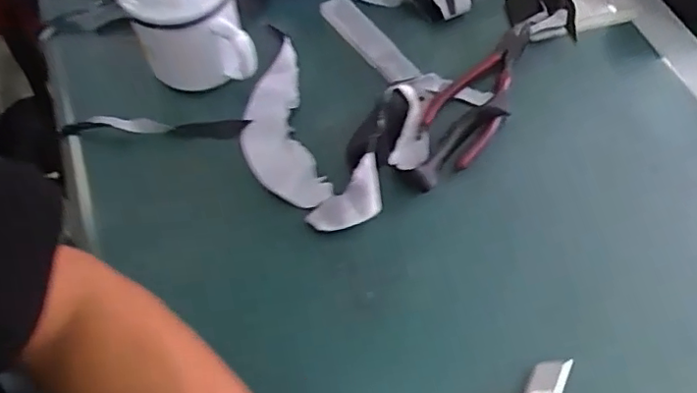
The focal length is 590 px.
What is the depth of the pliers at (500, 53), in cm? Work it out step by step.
Opposite edges: (518, 24), (428, 128)
True span across the view ≈ 11.1 cm
Span in the image = √((518 - 428)² + (128 - 24)²) = 138 px
Distance = focal length × true span / span in the image = 590 × 11.1 / 138 = 47.5 cm
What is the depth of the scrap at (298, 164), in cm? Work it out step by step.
Opposite edges: (260, 78), (367, 221)
True span across the view ≈ 13.6 cm
Span in the image = √((367 - 260)² + (221 - 78)²) = 179 px
Distance = focal length × true span / span in the image = 590 × 13.6 / 179 = 44.8 cm
